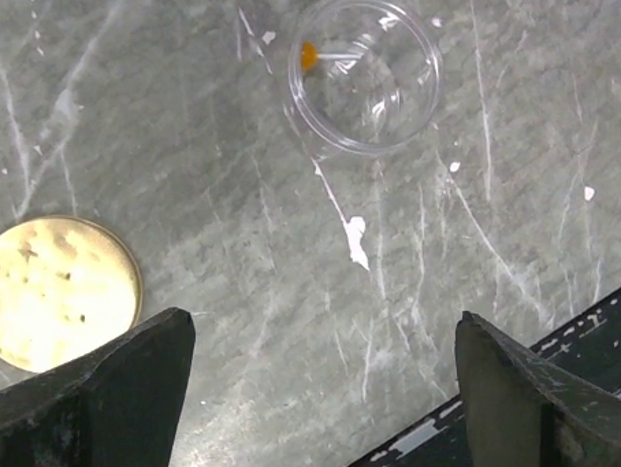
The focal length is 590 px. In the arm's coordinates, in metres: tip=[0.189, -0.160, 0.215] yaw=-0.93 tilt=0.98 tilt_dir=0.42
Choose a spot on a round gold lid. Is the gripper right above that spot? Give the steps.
Round gold lid: pixel (55, 293)
Spot straight below the gripper: (227, 298)
Offset right in the picture: about -0.091 m
Offset up in the picture: about 0.003 m
Picture right, in the arm's axes = (cos(yaw), sin(yaw)) = (cos(-0.93), sin(-0.93)) = (0.598, -0.802)
Picture up, in the arm's axes = (-sin(yaw), cos(yaw)) = (0.802, 0.598)
Move = offset right * picture right + offset up * picture up = -0.091 * (0.598, -0.802) + 0.003 * (0.802, 0.598) = (-0.052, 0.075) m
New position = tip + move = (0.189, -0.160) + (-0.052, 0.075) = (0.137, -0.085) m
Length of the move = sqrt((-0.052)^2 + 0.075^2) = 0.091 m
Lined up (within 0.02 m)? 0.091 >= 0.02, so no
